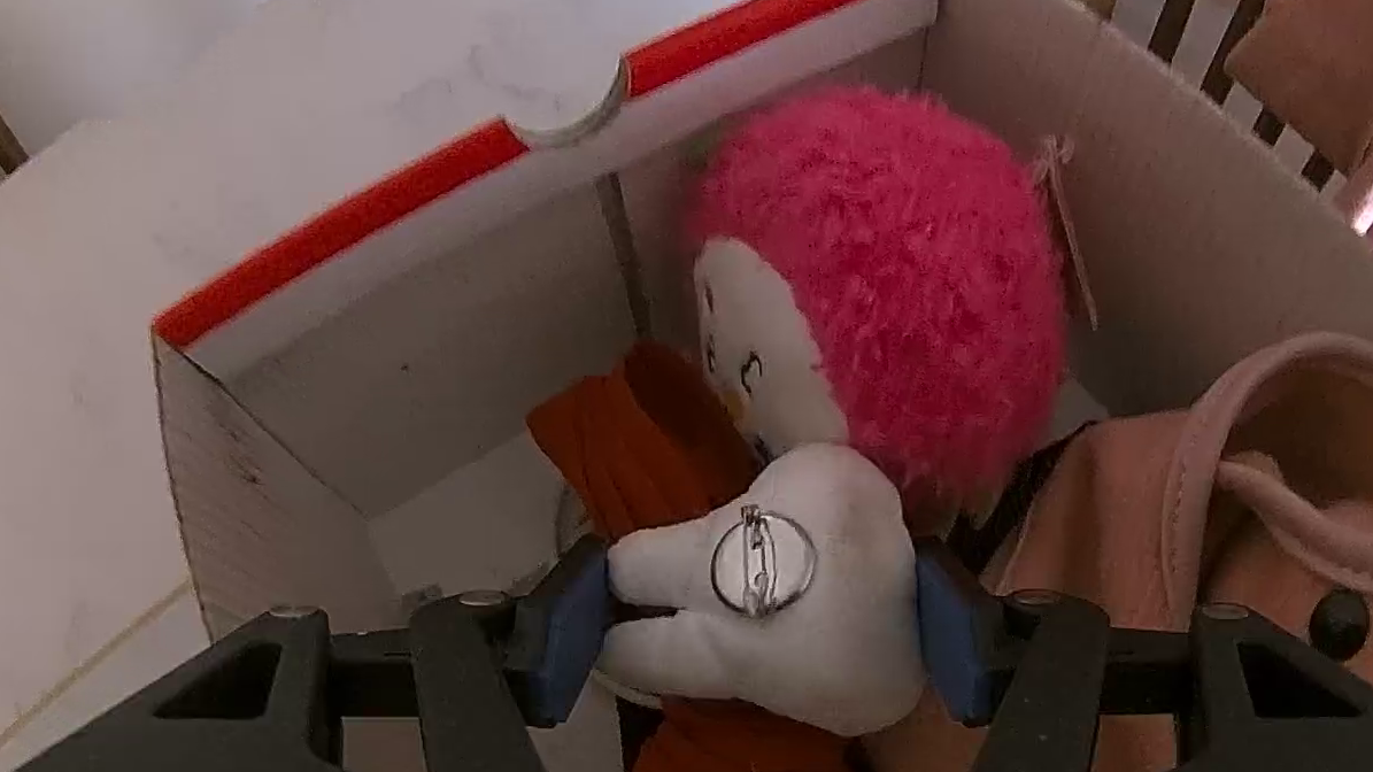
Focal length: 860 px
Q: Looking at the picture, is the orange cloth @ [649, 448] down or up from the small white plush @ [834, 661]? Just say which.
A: up
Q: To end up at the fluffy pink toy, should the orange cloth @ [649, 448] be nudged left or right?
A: right
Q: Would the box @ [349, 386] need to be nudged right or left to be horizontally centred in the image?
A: right
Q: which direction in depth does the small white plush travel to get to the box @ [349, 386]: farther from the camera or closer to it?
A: farther
